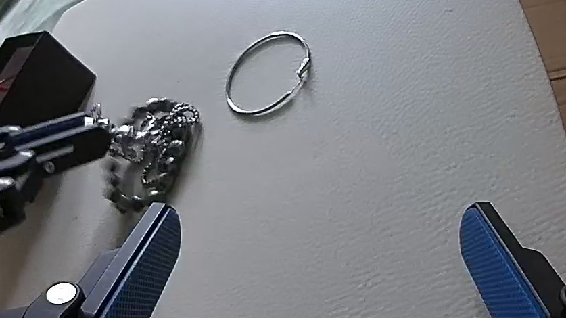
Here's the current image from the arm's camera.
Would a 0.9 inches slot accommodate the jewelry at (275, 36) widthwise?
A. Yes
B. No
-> B
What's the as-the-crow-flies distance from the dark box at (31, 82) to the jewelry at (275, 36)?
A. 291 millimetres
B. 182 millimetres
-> B
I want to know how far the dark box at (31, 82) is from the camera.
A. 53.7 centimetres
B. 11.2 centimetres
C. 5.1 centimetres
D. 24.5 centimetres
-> D
